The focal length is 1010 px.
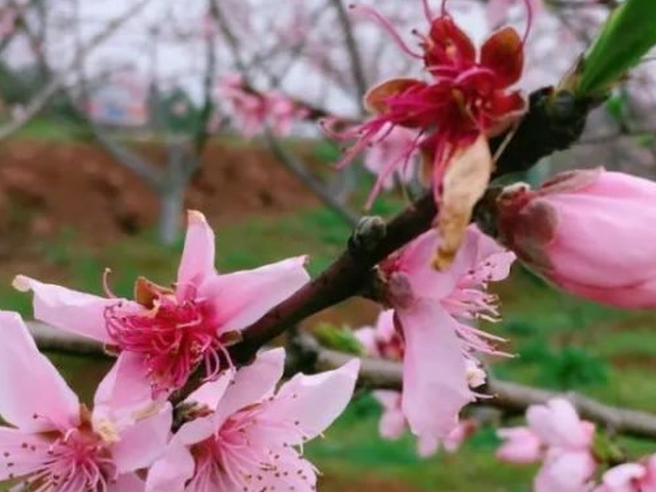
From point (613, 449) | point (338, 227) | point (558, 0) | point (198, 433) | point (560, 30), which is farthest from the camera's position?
point (338, 227)

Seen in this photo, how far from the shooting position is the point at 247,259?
1041 centimetres

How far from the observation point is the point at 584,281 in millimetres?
558

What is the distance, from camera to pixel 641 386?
6867 mm

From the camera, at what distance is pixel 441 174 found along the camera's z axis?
57 centimetres

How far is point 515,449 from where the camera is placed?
176 cm

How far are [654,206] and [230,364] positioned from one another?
0.31 metres

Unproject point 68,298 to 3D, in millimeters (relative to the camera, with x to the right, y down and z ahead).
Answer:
(-184, 37, 753)

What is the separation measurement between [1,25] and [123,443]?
8551 millimetres

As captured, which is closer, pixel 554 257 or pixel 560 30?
pixel 554 257

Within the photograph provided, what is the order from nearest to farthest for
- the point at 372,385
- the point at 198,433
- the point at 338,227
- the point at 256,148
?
the point at 198,433, the point at 372,385, the point at 338,227, the point at 256,148

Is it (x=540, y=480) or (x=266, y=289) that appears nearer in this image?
(x=266, y=289)

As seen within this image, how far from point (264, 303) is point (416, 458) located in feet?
15.5

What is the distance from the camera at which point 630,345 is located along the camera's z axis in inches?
318

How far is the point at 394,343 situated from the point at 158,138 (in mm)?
15995

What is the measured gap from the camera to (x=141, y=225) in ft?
44.9

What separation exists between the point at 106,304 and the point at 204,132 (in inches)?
190

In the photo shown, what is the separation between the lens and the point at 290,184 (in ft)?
52.9

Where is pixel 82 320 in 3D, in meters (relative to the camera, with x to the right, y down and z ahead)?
(-0.18, 0.05, 0.76)

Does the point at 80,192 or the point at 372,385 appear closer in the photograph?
the point at 372,385

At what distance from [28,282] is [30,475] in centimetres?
19

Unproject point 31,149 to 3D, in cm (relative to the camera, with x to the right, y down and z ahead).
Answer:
(-422, -139, 1512)

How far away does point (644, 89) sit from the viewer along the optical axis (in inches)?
324
